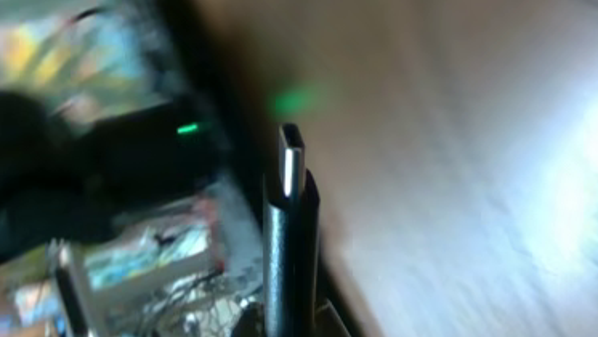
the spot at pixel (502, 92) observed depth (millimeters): 172
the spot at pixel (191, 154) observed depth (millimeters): 307
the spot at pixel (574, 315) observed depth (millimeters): 174
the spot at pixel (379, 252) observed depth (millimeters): 253
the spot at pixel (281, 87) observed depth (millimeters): 283
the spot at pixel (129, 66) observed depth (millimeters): 1230
